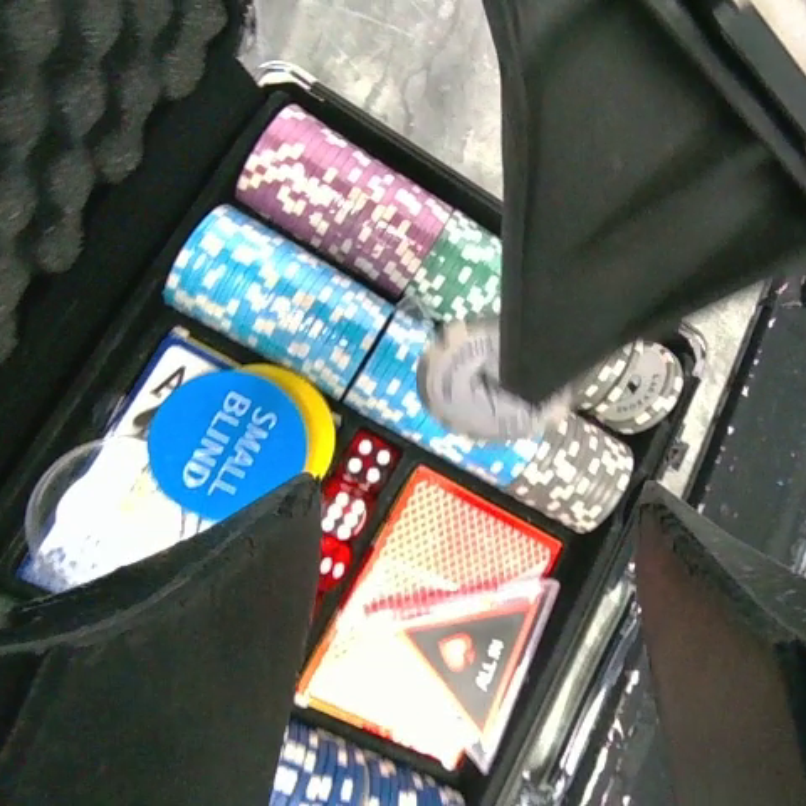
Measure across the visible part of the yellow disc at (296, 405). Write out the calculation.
True size: about 3.9 cm
Edge pixels: (270, 364), (332, 461)
Size in pixels = sqrt((332 - 270)^2 + (461 - 364)^2) = 115 px
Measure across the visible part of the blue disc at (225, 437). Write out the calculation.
True size: about 4.9 cm
Edge pixels: (154, 479), (291, 400)
Size in pixels = sqrt((291 - 154)^2 + (479 - 400)^2) = 158 px
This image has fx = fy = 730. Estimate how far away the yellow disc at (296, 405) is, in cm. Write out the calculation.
Distance = focal length * true size / size in pixels = 730 * 3.9 / 115 = 24.8 cm
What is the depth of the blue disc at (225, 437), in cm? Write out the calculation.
Distance = focal length * true size / size in pixels = 730 * 4.9 / 158 = 22.6 cm
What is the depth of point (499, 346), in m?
0.160
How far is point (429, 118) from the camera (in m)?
0.310
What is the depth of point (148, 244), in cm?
23.6
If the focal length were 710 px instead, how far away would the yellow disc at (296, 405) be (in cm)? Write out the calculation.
Distance = focal length * true size / size in pixels = 710 * 3.9 / 115 = 24.1 cm
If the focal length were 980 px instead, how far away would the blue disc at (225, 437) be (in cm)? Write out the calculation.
Distance = focal length * true size / size in pixels = 980 * 4.9 / 158 = 30.4 cm
